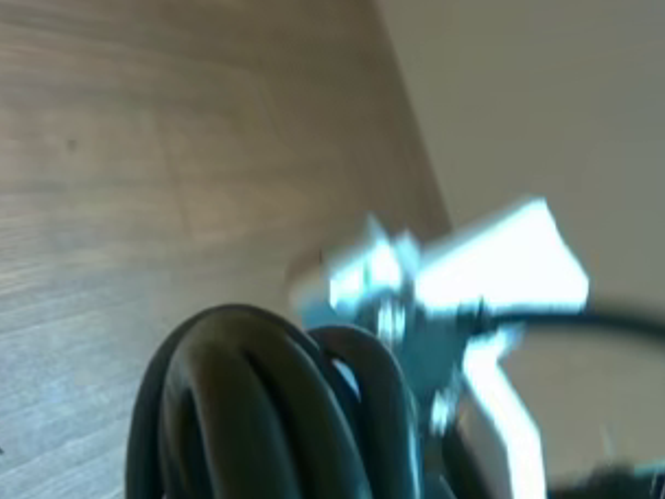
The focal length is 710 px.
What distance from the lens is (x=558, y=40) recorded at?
809 mm

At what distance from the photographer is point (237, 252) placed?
0.53 metres

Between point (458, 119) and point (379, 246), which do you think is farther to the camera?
point (458, 119)

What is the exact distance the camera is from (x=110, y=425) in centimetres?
39.9

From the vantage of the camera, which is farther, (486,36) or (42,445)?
(486,36)

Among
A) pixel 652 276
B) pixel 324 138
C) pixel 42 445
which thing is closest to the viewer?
pixel 42 445

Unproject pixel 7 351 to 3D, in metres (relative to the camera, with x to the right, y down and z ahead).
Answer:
(-0.160, 0.050, 0.363)

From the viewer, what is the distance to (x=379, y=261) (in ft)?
0.45

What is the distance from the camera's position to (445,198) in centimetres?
91.0

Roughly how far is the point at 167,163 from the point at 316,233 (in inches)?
6.77

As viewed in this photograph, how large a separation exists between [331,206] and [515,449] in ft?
1.76

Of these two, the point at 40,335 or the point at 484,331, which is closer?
the point at 484,331

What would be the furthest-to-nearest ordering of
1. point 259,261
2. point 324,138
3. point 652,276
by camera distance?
1. point 652,276
2. point 324,138
3. point 259,261

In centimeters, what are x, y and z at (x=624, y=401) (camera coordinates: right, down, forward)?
(36.1, 18.7, 84.5)

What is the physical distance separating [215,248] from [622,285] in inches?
20.79

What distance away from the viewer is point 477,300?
0.461 ft

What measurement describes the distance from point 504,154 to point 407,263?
0.76 meters

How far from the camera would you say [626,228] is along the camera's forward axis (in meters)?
0.81

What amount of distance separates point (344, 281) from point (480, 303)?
2.8cm

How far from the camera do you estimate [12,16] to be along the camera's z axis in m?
0.42

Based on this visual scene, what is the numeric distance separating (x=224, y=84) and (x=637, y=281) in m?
0.53

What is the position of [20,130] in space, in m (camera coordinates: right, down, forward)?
(-0.171, -0.066, 0.407)

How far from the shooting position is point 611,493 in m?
0.16
